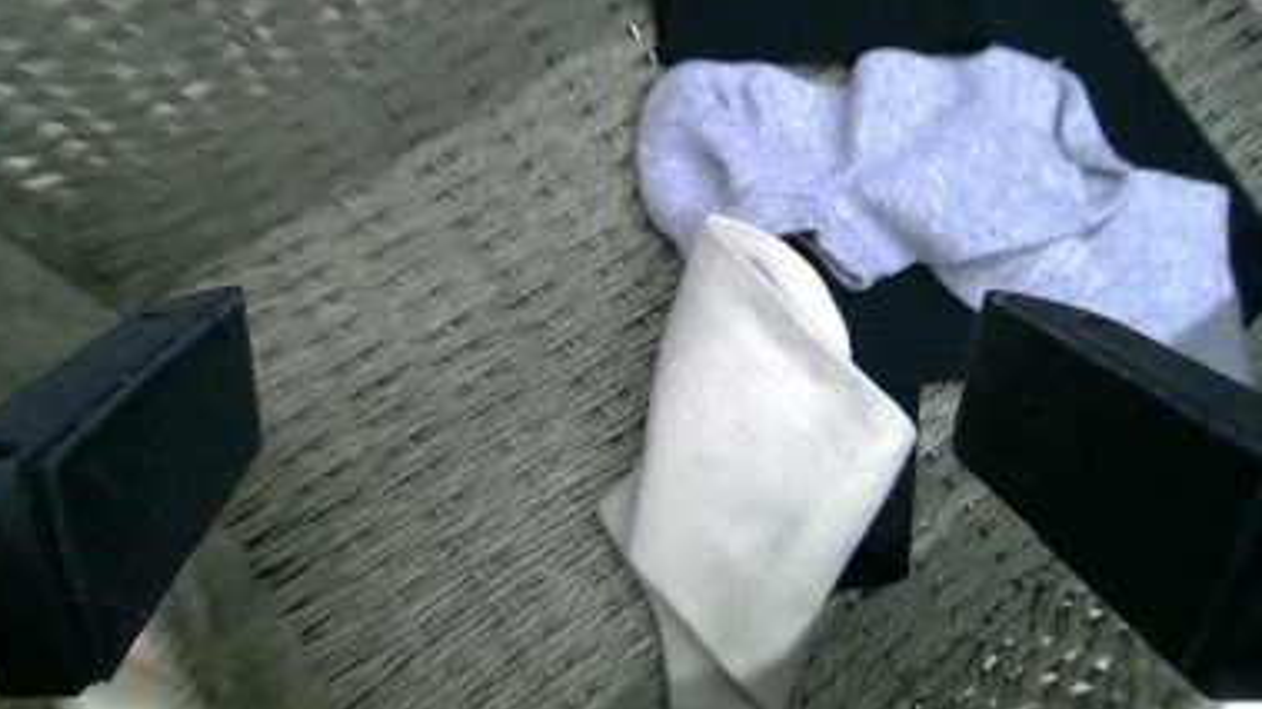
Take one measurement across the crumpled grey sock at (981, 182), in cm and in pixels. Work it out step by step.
Physical size ≈ 18.4 cm
Edge pixels: (643, 105), (1228, 238)
Size in the image = √((1228 - 643)² + (238 - 105)²) = 600 px
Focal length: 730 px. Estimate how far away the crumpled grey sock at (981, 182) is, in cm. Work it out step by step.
Distance = focal length · physical size / size in the image = 730 · 18.4 / 600 = 22.4 cm
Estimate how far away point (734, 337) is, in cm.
19.2
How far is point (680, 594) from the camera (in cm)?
18.7
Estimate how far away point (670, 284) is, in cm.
22.4
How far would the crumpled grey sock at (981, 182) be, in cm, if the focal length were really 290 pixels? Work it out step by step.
Distance = focal length · physical size / size in the image = 290 · 18.4 / 600 = 8.9 cm
